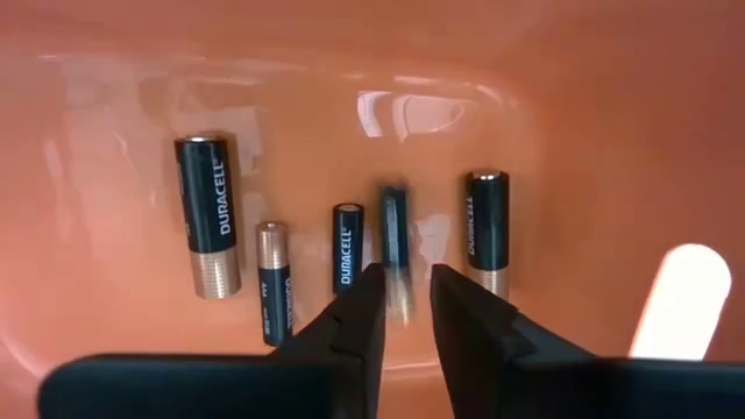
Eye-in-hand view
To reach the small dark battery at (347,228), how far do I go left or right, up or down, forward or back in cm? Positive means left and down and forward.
+1.9, -0.7, +1.7
